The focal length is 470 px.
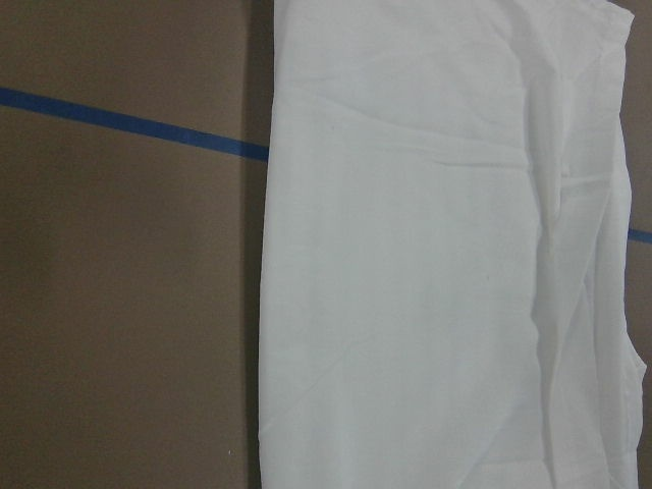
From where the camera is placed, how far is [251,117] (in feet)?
1.03

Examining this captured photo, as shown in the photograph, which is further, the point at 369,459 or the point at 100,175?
the point at 369,459

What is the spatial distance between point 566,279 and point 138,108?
1.128 feet

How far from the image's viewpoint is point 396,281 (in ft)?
1.10

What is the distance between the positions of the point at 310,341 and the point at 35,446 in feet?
0.53

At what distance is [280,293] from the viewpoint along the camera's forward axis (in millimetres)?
302

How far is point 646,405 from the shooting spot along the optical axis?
0.42m

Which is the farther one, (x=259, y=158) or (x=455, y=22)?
(x=455, y=22)

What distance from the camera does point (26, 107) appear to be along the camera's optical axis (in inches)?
10.49

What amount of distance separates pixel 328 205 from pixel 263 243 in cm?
5.2

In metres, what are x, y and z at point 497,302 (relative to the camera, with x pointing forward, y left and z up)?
(0.361, -0.130, -0.042)

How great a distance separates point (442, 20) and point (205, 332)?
295mm

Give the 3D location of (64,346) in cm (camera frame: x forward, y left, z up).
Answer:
(26.1, 14.5, -5.5)

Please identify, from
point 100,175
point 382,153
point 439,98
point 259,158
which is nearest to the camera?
point 100,175

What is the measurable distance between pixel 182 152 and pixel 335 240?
4.45 inches

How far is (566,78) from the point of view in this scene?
0.41 meters

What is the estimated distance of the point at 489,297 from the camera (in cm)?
35.9

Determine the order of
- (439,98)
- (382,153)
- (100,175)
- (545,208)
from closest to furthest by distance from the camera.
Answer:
(100,175) < (382,153) < (439,98) < (545,208)

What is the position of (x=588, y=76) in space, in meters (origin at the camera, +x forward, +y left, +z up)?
(0.423, -0.235, 0.153)

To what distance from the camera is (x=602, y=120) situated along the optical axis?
16.69 inches

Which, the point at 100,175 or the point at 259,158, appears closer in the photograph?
the point at 100,175

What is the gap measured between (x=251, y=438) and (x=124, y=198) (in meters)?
0.17

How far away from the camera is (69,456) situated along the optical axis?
25.8 centimetres
